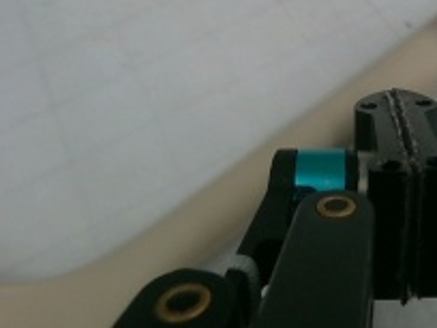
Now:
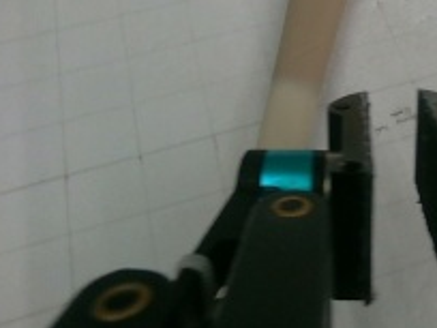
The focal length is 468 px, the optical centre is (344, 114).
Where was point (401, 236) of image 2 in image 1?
[201, 12]
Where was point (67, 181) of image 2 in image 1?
out of view
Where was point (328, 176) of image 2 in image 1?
on the gripper
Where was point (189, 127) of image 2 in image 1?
out of view
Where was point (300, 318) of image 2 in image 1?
on the gripper
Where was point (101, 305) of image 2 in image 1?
on the gripper
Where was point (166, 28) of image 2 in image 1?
out of view
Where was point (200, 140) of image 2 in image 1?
out of view
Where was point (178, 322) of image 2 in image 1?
on the gripper
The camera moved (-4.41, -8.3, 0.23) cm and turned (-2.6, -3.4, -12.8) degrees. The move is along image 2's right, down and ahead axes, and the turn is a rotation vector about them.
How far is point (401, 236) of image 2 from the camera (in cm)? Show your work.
Same point in image 1: (201, 12)
Lens distortion: small
With the camera's turn undone = (201, 12) rotated by (2.6, 3.4, 12.8) degrees = (257, -35)
Shift in y = -35 - 236 = -271 px
Pixels from centre = -35 - 114 = -149 px
Depth = (focal length × move down - pixels from centre × move ahead) / shift = (468 × (-8.3) - (-149) × 0.23) / (-271) = (-3884.4 - (-34.27)) / (-271) = -3850.13 / (-271) = 14.2 cm
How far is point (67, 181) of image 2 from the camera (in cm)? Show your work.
Same point in image 1: out of view, so can't triangulate
Estimated depth ≈ 14.8 cm
